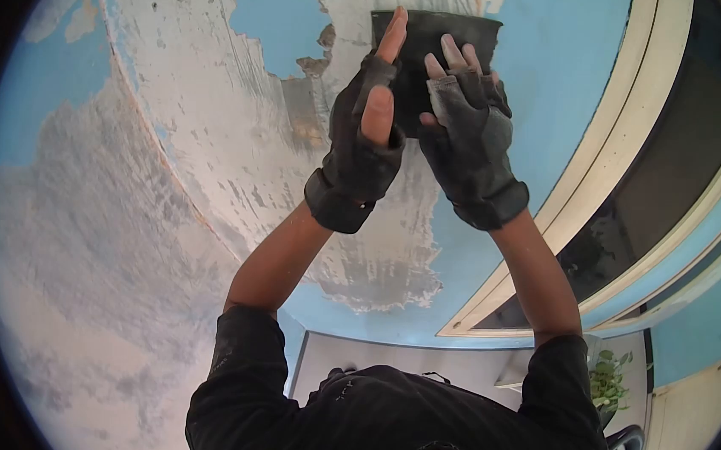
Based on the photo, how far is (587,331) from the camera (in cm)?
91.4

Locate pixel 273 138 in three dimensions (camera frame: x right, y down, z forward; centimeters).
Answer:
(-12.7, -12.4, 35.0)

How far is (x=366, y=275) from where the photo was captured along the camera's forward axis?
0.666m

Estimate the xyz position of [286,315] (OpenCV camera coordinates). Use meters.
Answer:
(-0.381, 0.463, 1.245)

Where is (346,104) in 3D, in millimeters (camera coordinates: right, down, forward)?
(-12, -92, 187)

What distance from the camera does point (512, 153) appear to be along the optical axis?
0.289 meters

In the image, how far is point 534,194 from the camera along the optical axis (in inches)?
13.08

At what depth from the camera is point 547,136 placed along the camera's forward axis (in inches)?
9.91

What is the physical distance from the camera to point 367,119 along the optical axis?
168 millimetres

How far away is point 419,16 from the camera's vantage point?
7.17 inches

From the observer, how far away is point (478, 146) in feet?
0.668

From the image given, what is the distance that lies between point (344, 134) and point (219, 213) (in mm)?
485

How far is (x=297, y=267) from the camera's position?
0.324 metres

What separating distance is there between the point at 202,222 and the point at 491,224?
2.097 ft

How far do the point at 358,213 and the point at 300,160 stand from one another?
0.559 feet
